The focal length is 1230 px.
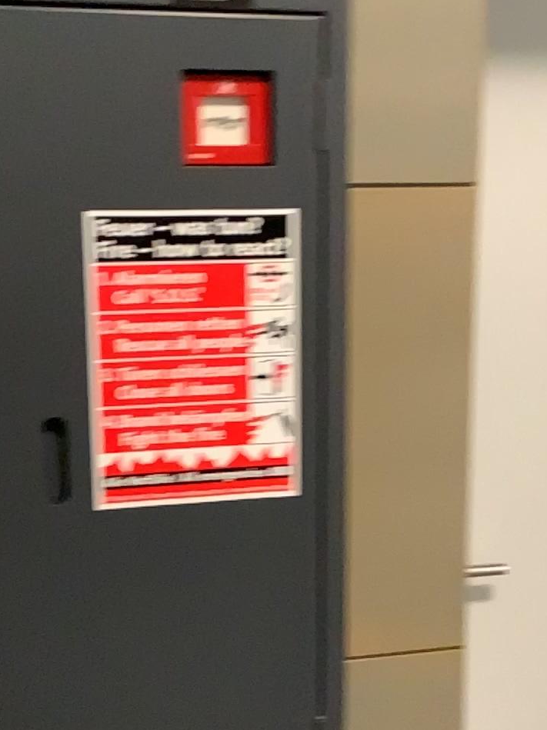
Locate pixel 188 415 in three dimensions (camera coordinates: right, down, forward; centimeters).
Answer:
(-9, 5, 123)

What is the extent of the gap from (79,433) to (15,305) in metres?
0.14

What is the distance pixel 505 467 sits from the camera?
1.89 m

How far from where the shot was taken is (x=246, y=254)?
1.22m

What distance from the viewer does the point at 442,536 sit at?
4.21 ft

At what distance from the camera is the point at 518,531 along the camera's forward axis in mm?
1908

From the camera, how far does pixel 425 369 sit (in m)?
1.26

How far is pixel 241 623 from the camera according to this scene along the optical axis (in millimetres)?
1280

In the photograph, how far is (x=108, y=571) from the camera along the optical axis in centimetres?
124

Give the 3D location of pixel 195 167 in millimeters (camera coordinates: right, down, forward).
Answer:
(-76, -191, 1196)

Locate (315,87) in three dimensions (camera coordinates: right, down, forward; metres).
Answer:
(0.04, -0.27, 1.21)

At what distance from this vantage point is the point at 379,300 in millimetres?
1267

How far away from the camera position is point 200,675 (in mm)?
1280
